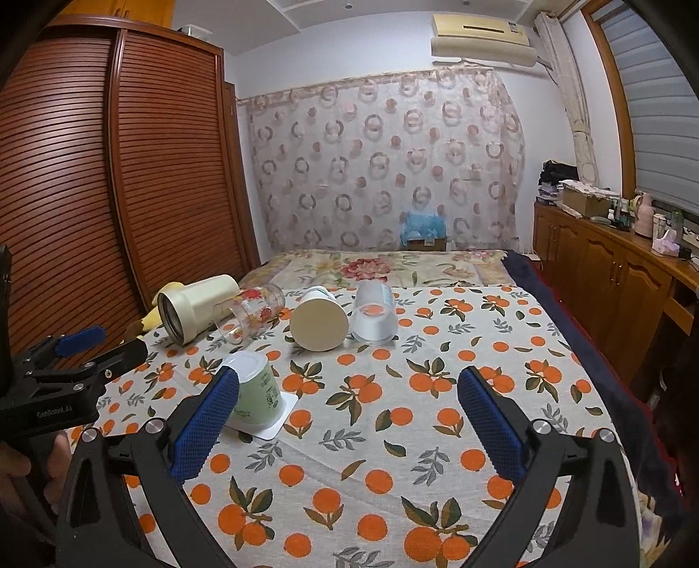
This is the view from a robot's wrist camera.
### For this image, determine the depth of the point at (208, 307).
about 15.2in

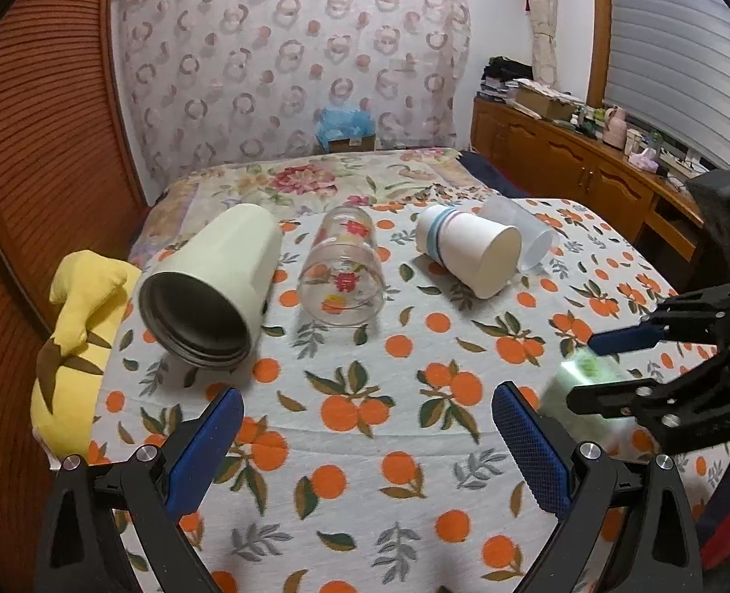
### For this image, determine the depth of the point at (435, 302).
about 10.6in

